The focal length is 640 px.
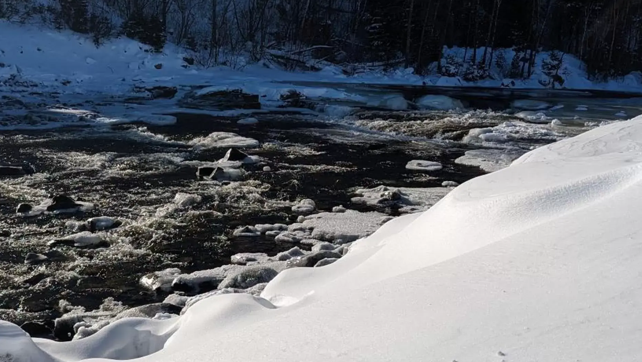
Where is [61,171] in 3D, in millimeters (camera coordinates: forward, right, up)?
(10006, -4109, 160)

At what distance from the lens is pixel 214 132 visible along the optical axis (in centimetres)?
1431

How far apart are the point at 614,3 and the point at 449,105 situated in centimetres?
2254

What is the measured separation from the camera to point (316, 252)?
20.4 ft

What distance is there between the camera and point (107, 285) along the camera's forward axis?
5652mm

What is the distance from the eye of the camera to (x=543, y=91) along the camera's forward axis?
29.9 meters

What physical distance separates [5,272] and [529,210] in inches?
183

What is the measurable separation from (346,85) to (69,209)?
1960 centimetres

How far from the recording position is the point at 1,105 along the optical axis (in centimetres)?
1658

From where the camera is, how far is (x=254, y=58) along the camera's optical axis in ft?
98.8

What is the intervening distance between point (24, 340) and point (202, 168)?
6765mm

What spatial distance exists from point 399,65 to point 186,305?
2937cm

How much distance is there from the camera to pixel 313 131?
600 inches

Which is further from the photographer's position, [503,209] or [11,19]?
[11,19]

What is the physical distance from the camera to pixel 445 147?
1365cm

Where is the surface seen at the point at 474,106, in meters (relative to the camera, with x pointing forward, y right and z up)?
(21.64, 5.21, 2.55)

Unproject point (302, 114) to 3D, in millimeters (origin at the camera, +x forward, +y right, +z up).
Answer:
(18457, -532, 1945)

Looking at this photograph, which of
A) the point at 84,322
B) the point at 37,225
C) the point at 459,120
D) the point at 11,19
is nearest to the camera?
the point at 84,322

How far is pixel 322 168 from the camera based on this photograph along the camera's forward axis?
1095cm

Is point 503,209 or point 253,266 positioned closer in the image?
point 503,209

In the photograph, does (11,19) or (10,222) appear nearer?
(10,222)

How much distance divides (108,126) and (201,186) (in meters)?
6.48

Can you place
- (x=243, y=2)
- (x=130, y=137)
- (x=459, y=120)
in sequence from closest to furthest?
(x=130, y=137) < (x=459, y=120) < (x=243, y=2)
